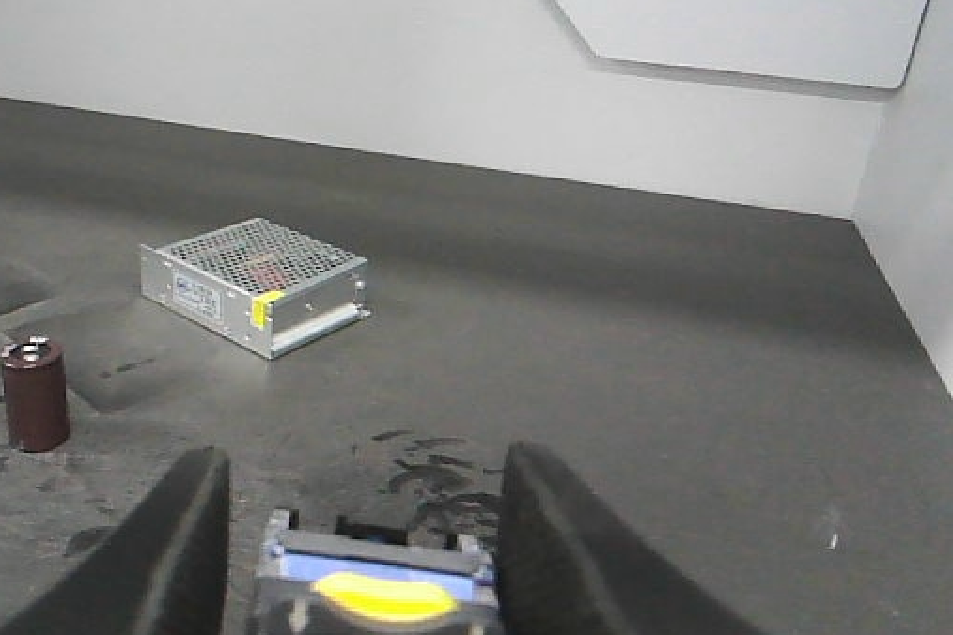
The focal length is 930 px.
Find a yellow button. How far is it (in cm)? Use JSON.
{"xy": [380, 600], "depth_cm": 10.5}
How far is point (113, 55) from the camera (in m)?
1.05
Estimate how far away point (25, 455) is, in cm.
47.5
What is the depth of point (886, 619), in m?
0.40
